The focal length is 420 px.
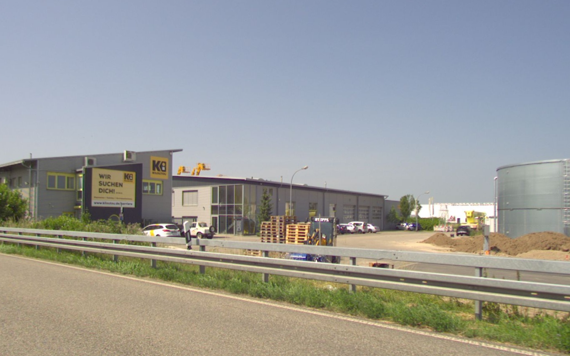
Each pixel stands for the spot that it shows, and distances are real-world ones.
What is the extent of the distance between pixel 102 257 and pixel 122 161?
24.6m

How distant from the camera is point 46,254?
1326 centimetres

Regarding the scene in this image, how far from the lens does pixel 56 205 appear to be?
31.8 meters

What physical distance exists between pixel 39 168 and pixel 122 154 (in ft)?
23.3

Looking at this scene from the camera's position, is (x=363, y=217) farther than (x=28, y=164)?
Yes

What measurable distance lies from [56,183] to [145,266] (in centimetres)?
2473

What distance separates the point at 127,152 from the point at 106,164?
2.15 m

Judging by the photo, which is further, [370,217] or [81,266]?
[370,217]

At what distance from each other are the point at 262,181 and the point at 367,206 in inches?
1311

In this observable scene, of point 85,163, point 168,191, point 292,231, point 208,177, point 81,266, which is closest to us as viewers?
point 81,266

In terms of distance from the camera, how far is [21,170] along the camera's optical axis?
108ft

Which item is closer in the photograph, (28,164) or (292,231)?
(292,231)

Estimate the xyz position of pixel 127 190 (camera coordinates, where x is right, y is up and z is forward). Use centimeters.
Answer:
(-1365, -108, 3532)

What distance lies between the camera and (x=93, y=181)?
3280 centimetres

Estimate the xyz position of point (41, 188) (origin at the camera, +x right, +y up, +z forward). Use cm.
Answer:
(-1871, -79, 3103)

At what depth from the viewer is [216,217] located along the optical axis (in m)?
50.8

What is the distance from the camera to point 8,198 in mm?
23313

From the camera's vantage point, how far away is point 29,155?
31.5m

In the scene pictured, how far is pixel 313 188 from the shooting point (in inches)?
2378

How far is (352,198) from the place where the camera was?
72234 mm

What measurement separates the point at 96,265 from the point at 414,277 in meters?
9.50

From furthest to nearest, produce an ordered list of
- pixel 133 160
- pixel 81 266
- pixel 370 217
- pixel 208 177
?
pixel 370 217
pixel 208 177
pixel 133 160
pixel 81 266

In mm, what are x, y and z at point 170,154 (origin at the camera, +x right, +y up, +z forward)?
(-11218, 2233, 40377)
